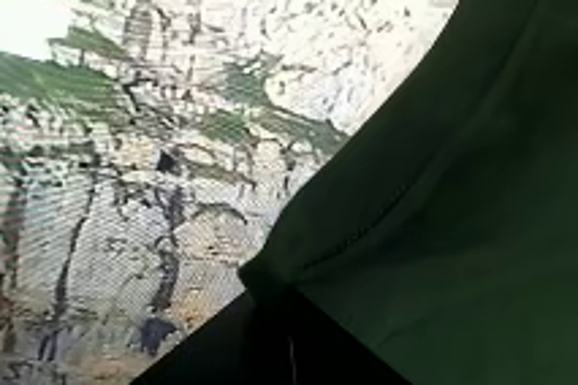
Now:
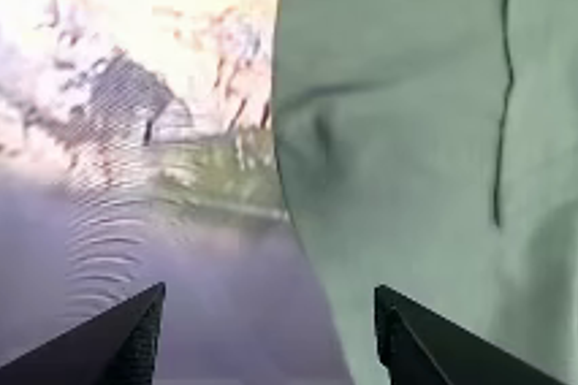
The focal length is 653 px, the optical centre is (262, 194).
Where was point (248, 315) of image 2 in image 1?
out of view
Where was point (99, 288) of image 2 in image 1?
out of view
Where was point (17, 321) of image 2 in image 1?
out of view
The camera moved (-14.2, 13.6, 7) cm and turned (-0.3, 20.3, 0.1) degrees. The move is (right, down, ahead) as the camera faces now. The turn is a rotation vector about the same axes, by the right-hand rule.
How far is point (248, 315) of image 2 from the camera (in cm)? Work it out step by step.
Same point in image 1: out of view, so can't triangulate
Depth by eye: about 24.8 cm
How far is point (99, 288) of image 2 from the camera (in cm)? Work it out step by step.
Same point in image 1: out of view, so can't triangulate
Depth by eye: about 21.2 cm
